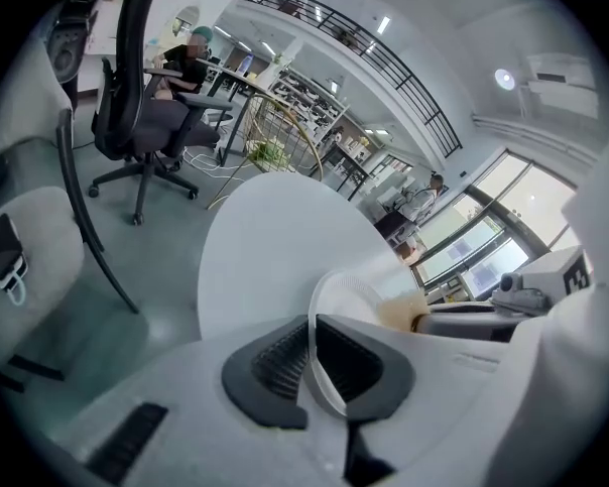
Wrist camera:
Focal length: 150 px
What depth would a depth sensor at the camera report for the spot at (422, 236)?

roughly 3.40 m

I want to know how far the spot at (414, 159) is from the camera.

roughly 4.32 m

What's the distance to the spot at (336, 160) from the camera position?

roughly 4.01 m

